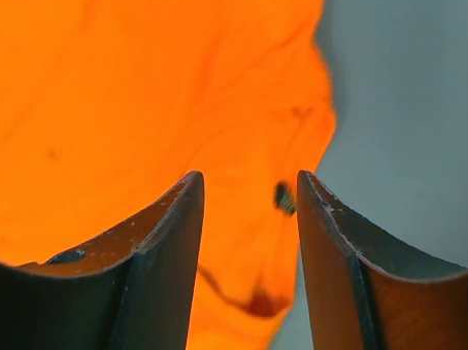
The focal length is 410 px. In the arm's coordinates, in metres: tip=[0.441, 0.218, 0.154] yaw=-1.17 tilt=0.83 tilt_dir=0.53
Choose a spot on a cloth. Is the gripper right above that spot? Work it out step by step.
Cloth: pixel (123, 16)
Spot straight below the gripper: (275, 142)
Gap right in the picture ≈ -0.105 m
Gap up in the picture ≈ 0.085 m
Picture right, in the arm's axes = (cos(yaw), sin(yaw)) = (cos(-1.17), sin(-1.17)) = (0.390, -0.921)
Picture up, in the arm's axes = (-sin(yaw), cos(yaw)) = (0.921, 0.390)
Move = gap right × picture right + gap up × picture up = -0.105 × (0.390, -0.921) + 0.085 × (0.921, 0.390) = (0.037, 0.130) m
New position = tip + move = (0.441, 0.218) + (0.037, 0.130) = (0.478, 0.348) m
Length of the move = √(0.037² + 0.130²) = 0.135 m
Lined up (within 0.02 m)? 0.135 ≥ 0.02, so no
